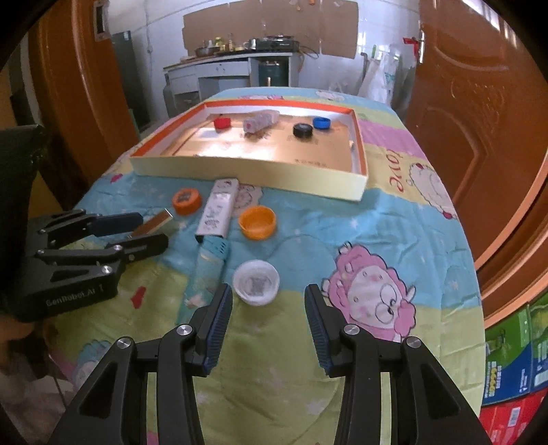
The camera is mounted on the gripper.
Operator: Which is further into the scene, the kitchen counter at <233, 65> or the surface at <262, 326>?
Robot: The kitchen counter at <233, 65>
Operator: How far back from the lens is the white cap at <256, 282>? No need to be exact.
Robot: Roughly 14 centimeters
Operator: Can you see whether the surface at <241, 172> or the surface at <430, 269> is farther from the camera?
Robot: The surface at <241, 172>
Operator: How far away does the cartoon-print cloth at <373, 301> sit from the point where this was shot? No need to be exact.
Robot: Roughly 14 centimeters
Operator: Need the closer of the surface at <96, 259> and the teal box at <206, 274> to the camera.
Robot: The surface at <96, 259>
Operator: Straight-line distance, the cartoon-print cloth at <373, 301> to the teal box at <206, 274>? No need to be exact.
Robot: Roughly 12 centimeters
